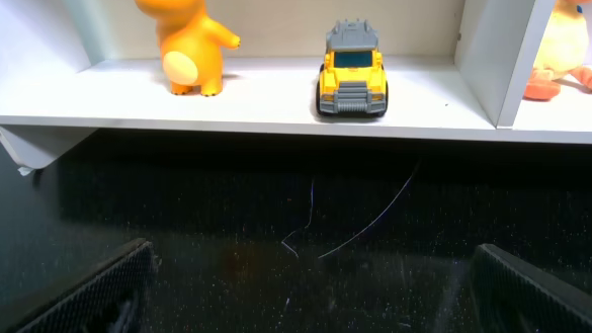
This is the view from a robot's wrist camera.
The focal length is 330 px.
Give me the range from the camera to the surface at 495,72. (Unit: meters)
From where the picture was taken, the surface at 495,72 is about 0.28 m away.
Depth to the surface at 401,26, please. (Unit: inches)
In camera coordinates, the surface at 401,26 has a depth of 16 in.
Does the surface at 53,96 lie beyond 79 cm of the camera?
No.
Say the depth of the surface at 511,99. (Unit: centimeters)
The surface at 511,99 lies at roughly 26 cm from the camera.
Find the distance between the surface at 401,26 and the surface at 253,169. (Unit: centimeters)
The segment joining the surface at 401,26 and the surface at 253,169 has a length of 26 cm.
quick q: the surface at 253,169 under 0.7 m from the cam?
Yes.
